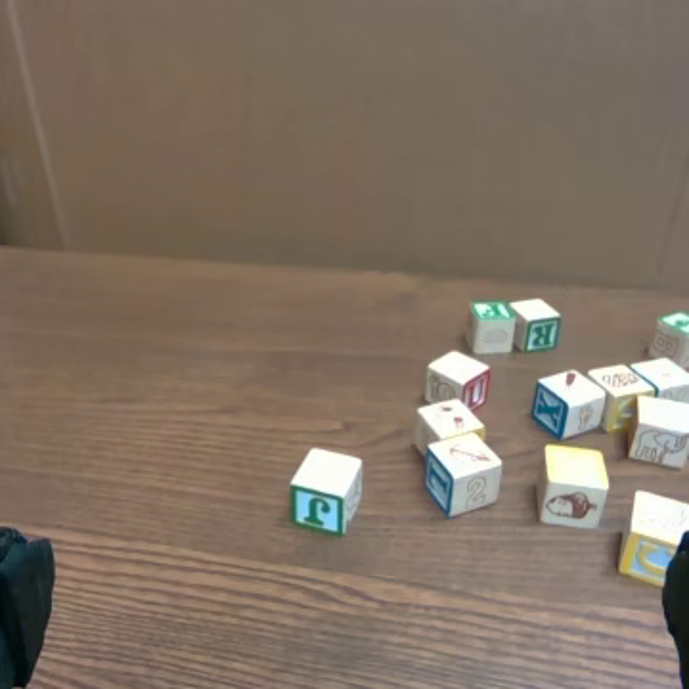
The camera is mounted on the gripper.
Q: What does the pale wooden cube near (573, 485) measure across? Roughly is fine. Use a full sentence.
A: The real width of the pale wooden cube near (573, 485) is roughly 3 cm.
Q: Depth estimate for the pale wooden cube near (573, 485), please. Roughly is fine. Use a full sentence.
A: From the lens, the pale wooden cube near (573, 485) is about 32 cm away.
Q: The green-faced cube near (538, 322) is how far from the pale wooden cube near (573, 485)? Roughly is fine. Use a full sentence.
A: The green-faced cube near (538, 322) lies at a distance from the pale wooden cube near (573, 485) of about 19 cm.
